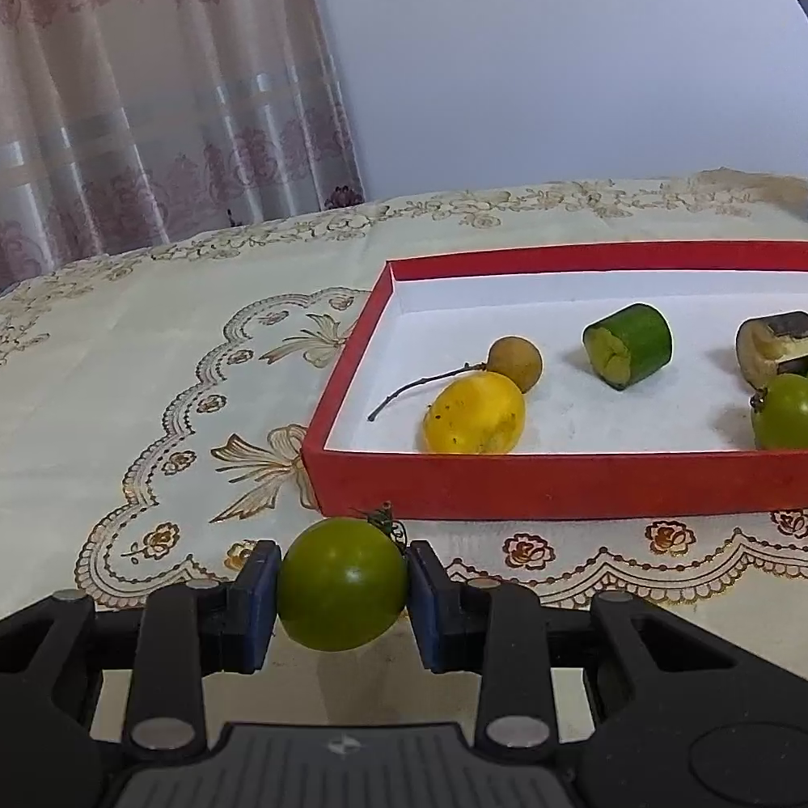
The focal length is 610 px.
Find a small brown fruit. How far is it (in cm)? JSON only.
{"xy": [515, 362], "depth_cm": 26.4}
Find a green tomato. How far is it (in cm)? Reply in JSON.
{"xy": [344, 582], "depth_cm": 12.7}
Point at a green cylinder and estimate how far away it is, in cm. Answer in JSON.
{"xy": [628, 346], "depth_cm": 24.6}
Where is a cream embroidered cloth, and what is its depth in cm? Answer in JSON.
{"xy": [65, 423], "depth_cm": 35.1}
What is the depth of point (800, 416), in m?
0.184
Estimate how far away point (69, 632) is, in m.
0.083
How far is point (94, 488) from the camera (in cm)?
28.7
